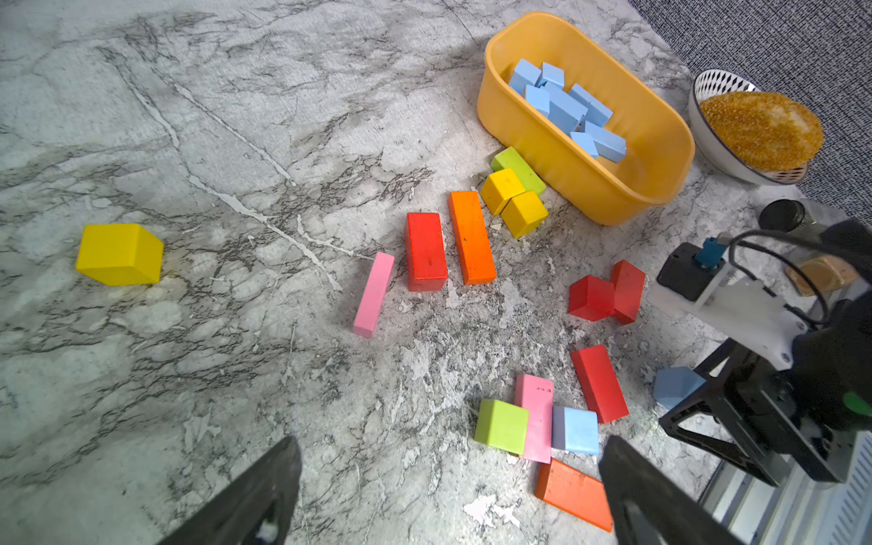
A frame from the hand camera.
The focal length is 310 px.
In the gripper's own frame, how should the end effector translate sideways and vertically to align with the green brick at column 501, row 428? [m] The in-plane displacement from the gripper axis to the green brick at column 501, row 428 amounts to 0.039 m to the right and 0.100 m down.
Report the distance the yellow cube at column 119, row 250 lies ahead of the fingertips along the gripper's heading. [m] About 0.119 m along the axis.
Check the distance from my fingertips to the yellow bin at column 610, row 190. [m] Close to 0.289 m.
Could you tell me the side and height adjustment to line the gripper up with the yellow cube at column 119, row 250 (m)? Approximately 0.209 m to the left and 0.014 m up.
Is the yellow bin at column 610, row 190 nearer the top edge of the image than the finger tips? Yes.
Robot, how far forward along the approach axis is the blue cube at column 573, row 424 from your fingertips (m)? The blue cube at column 573, row 424 is 0.097 m ahead.
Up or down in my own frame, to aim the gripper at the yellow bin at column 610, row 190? In the end effector's frame, pointing straight at the yellow bin at column 610, row 190 requires the gripper to move up.
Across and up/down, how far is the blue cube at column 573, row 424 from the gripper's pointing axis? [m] Aligning the claw with the blue cube at column 573, row 424 in the gripper's frame takes 0.097 m to the right and 0.110 m down.
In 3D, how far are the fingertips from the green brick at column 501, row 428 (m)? That's about 0.138 m.
